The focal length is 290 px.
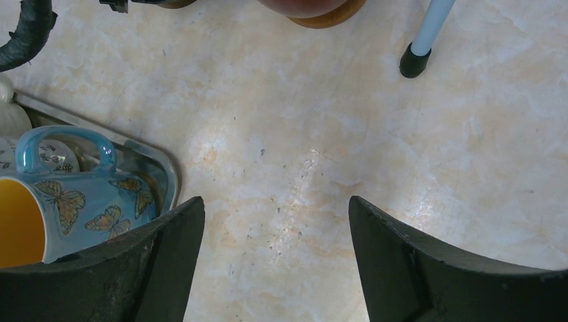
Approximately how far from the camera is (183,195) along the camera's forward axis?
11.97 inches

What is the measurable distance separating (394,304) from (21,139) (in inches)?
11.38

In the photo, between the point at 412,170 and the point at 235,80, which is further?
the point at 235,80

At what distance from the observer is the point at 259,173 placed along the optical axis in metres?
0.278

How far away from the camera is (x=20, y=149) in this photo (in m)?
0.226

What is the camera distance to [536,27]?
0.693 feet

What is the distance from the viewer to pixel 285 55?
269 mm

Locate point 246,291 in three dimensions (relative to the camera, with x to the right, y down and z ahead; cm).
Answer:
(-3.7, 12.6, 28.3)

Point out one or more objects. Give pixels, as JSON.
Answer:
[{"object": "tan coaster", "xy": [331, 19]}]

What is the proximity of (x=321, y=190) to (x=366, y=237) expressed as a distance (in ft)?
0.460

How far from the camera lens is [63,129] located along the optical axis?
0.839 feet

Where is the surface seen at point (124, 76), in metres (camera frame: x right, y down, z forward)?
(-0.182, -0.099, 0.327)

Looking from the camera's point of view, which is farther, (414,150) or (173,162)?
(173,162)

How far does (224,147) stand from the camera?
28.9 cm

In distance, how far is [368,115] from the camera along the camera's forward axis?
0.812ft

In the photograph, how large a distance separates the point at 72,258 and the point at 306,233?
210 millimetres

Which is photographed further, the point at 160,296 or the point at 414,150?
the point at 414,150

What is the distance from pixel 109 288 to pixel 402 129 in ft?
0.752
